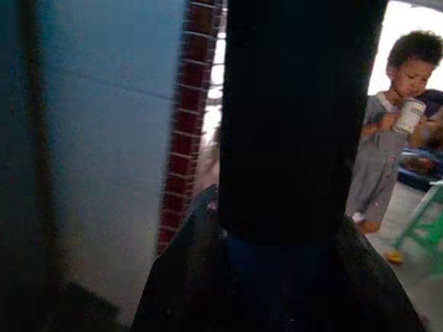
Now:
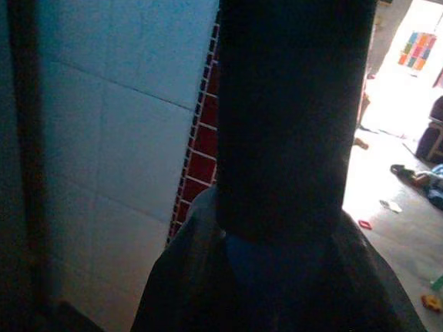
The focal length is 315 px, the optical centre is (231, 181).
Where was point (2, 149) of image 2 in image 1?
[20, 145]
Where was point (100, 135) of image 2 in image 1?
[98, 129]
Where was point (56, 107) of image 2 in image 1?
[58, 109]
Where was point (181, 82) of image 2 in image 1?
[163, 79]
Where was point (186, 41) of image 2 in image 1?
[164, 48]
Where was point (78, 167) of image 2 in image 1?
[80, 159]
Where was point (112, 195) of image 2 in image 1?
[111, 179]
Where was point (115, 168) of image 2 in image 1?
[113, 155]
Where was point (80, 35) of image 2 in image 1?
[76, 48]
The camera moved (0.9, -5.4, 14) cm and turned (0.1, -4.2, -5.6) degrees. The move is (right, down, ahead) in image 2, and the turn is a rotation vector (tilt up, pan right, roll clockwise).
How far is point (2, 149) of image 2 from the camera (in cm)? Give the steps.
In image 1: (20, 145)
Lens distortion: small
Without the rotation = (20, 145) rotated by (-0.1, 4.2, 5.6) degrees = (56, 129)
Shift in x = 56 − 2 = 54 px
Pixels from centre = 56 − 231 = -175 px
Depth = (focal length × move right − pixels from centre × move ahead) ÷ shift = (315 × 0.9 − (-175) × 14) ÷ 54 = (283.5 − (-2450)) ÷ 54 = 2733.5 ÷ 54 = 50.6 cm
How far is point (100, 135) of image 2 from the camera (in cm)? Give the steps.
In image 1: (98, 129)
Lens distortion: small
Without the rotation = (98, 129) rotated by (-0.1, 4.2, 5.6) degrees = (130, 120)
Shift in x = 130 − 100 = 30 px
Pixels from centre = 130 − 231 = -101 px
Depth = (focal length × move right − pixels from centre × move ahead) ÷ shift = (315 × 0.9 − (-101) × 14) ÷ 30 = (283.5 − (-1414)) ÷ 30 = 1697.5 ÷ 30 = 56.6 cm
